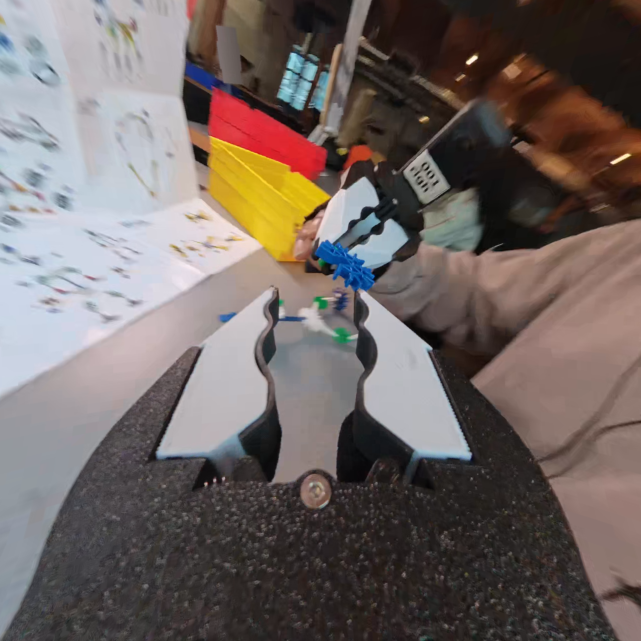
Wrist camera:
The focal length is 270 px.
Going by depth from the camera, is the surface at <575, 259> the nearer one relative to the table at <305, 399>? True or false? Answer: false
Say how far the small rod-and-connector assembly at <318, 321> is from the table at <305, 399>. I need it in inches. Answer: ~4.7 inches
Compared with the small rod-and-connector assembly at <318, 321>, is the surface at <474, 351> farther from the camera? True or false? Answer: true
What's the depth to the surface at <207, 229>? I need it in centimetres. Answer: ~45.1 centimetres
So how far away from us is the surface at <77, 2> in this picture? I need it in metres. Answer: ~0.251 metres
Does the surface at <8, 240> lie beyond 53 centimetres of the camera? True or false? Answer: false
